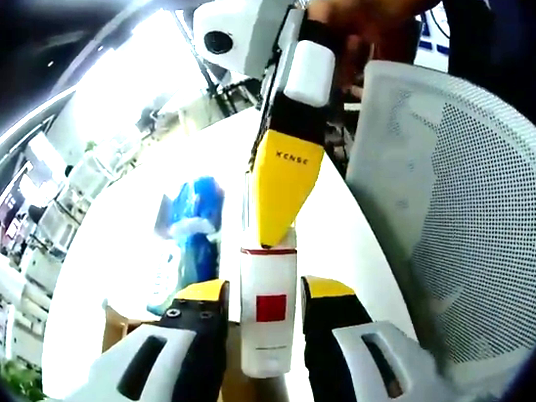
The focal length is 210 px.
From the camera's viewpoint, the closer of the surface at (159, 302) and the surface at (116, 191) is the surface at (159, 302).
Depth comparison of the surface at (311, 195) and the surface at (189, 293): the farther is the surface at (311, 195).
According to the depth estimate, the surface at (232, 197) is 0.439 m from the camera.
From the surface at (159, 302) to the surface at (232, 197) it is 0.264 m.
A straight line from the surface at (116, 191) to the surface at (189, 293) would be 0.961 m long.
